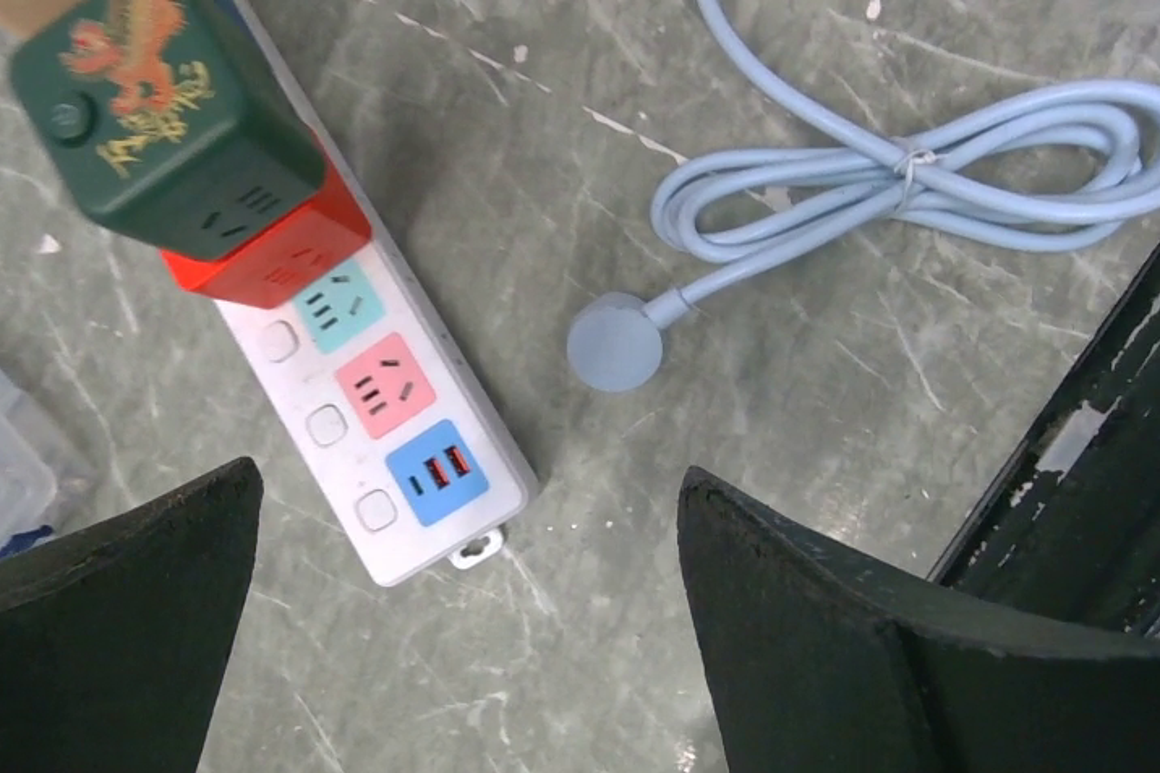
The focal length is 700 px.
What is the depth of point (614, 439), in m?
0.303
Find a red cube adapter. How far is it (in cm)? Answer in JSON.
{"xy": [305, 243], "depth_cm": 25.6}
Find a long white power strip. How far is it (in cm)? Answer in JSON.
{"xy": [386, 412], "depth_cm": 29.2}
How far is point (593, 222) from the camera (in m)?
0.302
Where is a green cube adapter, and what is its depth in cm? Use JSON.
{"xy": [177, 138], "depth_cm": 17.7}
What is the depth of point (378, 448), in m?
0.293
